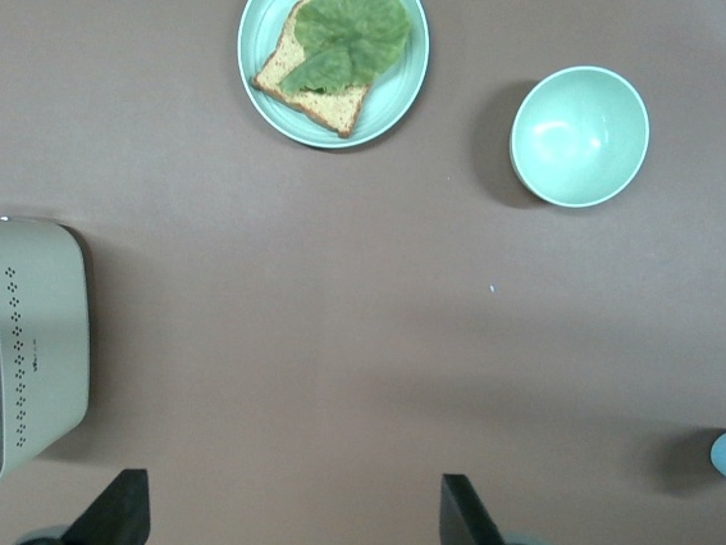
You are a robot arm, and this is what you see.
The toaster at pixel (3, 352): how do the jaws need to move on all three axes to get there?
270mm to the left; 6mm up; 263mm forward.

